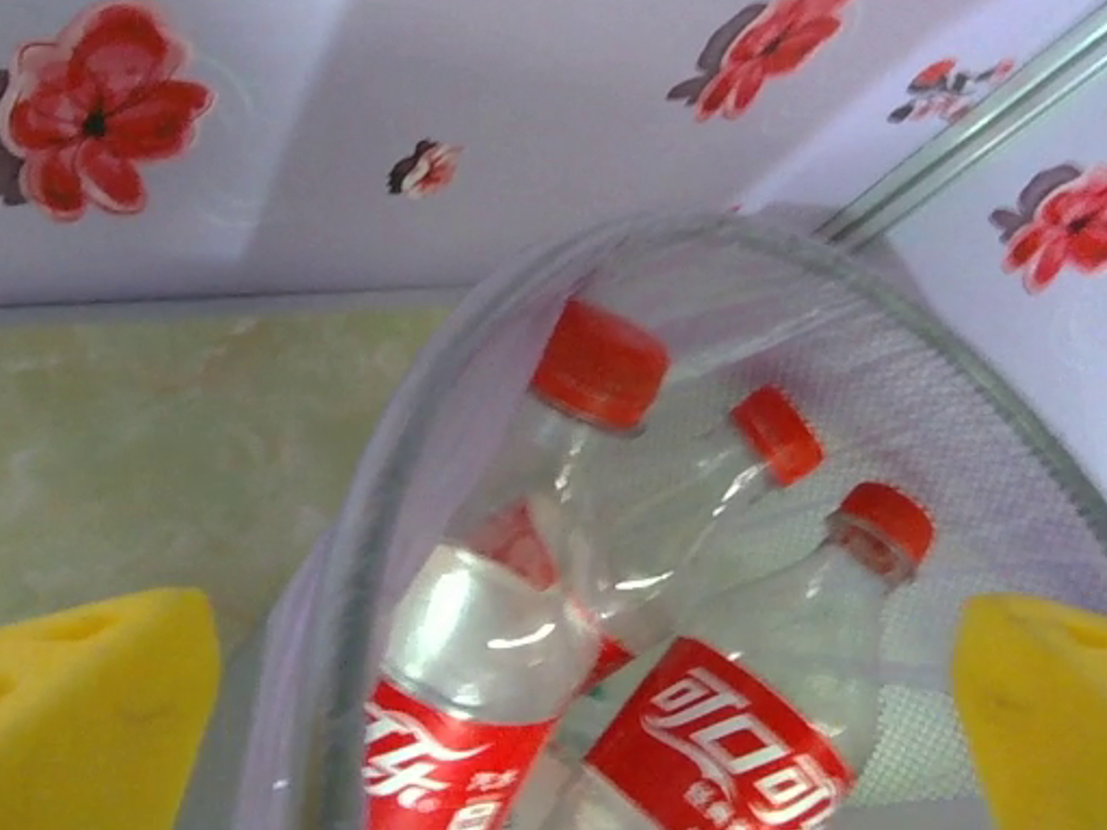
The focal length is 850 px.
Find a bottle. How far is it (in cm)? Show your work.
Location: (748, 731)
Endpoints: (681, 631), (862, 768)
Size in the image = √((862 − 681)² + (768 − 631)²) = 227 px
Real size ≈ 6.0 cm
Depth = focal length × real size ÷ size in the image = 850 × 6.0 ÷ 227 = 22.5 cm
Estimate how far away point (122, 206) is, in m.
0.370
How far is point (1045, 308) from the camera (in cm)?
65.0
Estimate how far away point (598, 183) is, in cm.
52.1
